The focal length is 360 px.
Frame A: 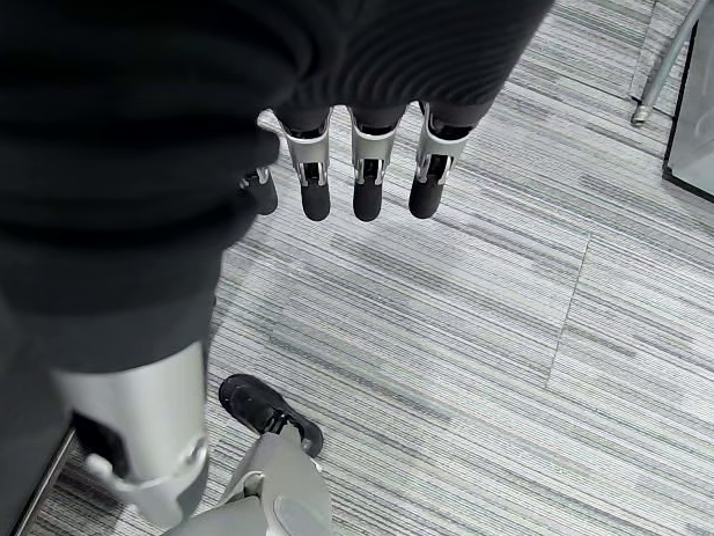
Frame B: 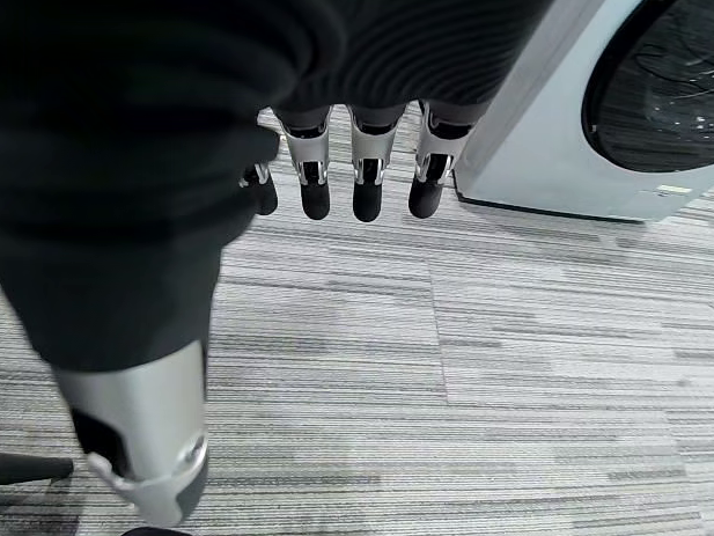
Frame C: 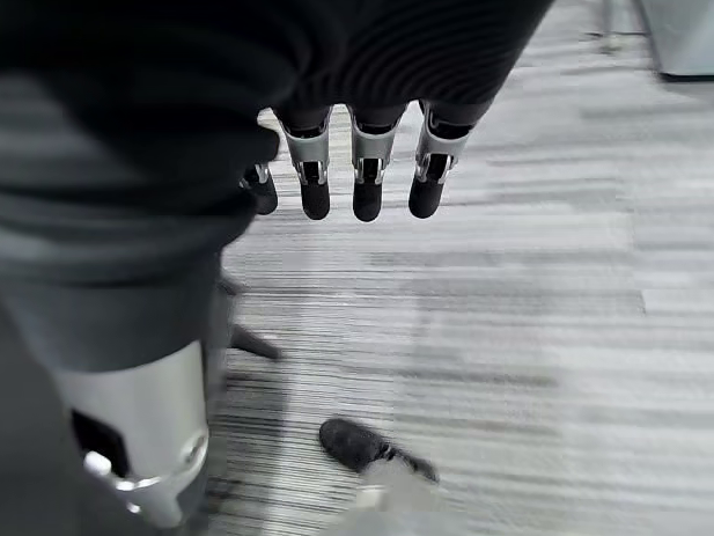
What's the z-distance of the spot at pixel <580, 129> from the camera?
Approx. 70.2 centimetres
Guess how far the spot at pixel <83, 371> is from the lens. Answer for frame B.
Approx. 5.2 centimetres
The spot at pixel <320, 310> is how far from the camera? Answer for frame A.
Approx. 61.1 centimetres
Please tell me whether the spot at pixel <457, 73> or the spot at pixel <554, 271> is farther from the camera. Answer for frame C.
The spot at pixel <554, 271>
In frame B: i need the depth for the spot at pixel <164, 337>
Approx. 5.8 centimetres
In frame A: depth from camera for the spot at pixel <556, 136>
Approx. 73.2 centimetres
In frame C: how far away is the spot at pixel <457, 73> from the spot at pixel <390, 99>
Approx. 1.6 centimetres
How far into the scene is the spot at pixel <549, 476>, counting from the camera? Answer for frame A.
Approx. 56.1 centimetres
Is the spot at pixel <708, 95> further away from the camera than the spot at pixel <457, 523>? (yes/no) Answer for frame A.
Yes
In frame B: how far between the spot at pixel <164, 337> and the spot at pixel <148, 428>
Approx. 1.8 centimetres
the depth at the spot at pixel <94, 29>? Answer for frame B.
Approx. 4.0 centimetres
